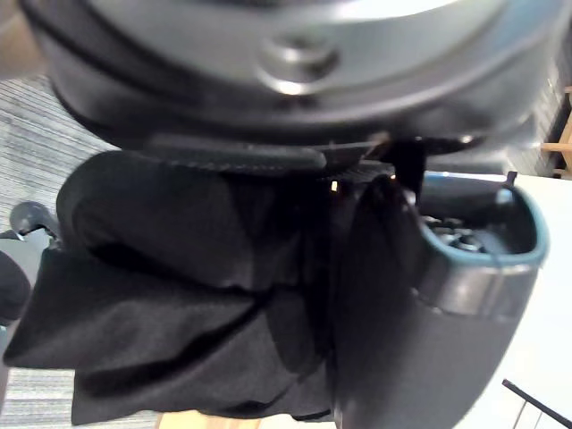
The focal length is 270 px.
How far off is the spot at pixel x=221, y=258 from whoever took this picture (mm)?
~82mm.
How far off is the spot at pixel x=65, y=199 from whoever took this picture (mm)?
~78mm.
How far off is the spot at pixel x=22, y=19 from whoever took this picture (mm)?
~43mm.
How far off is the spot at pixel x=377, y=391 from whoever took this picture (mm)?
~63mm.
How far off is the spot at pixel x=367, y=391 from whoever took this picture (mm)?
~66mm.
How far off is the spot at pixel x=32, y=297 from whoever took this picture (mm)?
~73mm.
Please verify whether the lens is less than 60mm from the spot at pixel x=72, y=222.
No.
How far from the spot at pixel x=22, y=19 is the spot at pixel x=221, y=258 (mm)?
~65mm.
